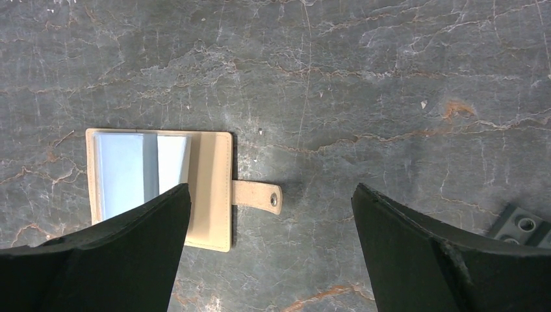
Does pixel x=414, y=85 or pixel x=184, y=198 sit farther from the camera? pixel x=414, y=85
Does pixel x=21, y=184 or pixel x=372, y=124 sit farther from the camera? pixel x=21, y=184
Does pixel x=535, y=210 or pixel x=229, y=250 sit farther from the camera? pixel x=229, y=250
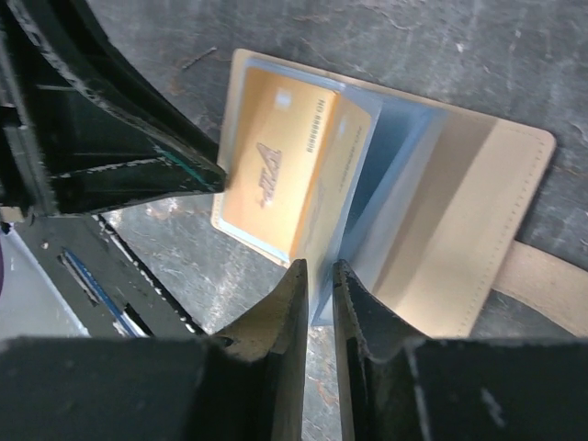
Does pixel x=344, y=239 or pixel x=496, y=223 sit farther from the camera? pixel x=344, y=239
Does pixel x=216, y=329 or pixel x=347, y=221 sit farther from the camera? pixel x=216, y=329
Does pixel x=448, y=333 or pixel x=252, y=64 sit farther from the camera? pixel x=252, y=64
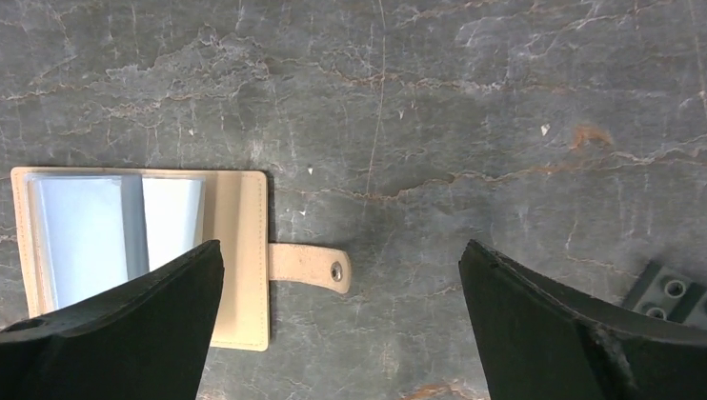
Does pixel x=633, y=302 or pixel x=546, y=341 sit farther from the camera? pixel x=633, y=302
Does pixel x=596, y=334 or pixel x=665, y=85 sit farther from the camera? pixel x=665, y=85
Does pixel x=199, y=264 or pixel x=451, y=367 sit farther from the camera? pixel x=451, y=367
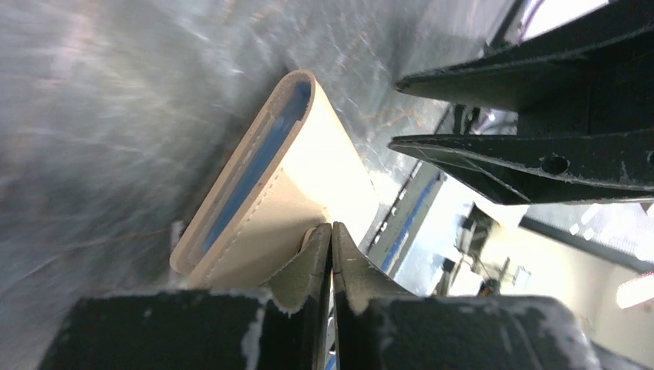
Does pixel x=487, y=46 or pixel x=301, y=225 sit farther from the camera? pixel x=487, y=46
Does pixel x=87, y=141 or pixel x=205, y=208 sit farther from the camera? pixel x=205, y=208
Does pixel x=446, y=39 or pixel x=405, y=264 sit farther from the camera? pixel x=405, y=264
